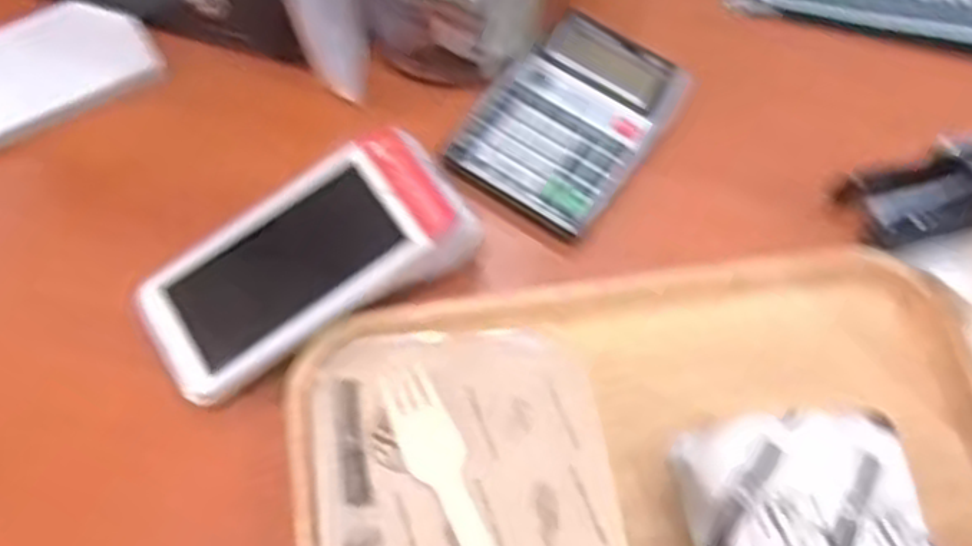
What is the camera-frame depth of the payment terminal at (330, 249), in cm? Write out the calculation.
Opposite edges: (154, 346), (447, 178)
True size parallel to the image plane ≈ 17.6 cm
Apparent size = √((447 − 154)² + (346 − 178)²) = 338 px
Focal length ≈ 1000 px
Distance from the camera = focal length × true size ÷ apparent size = 1000 × 17.6 ÷ 338 = 52.1 cm
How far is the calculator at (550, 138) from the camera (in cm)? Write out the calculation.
Opposite edges: (633, 41), (508, 205)
True size parallel to the image plane ≈ 12.1 cm
Apparent size = √((633 − 508)² + (205 − 41)²) = 206 px
Distance from the camera = focal length × true size ÷ apparent size = 1000 × 12.1 ÷ 206 = 58.7 cm
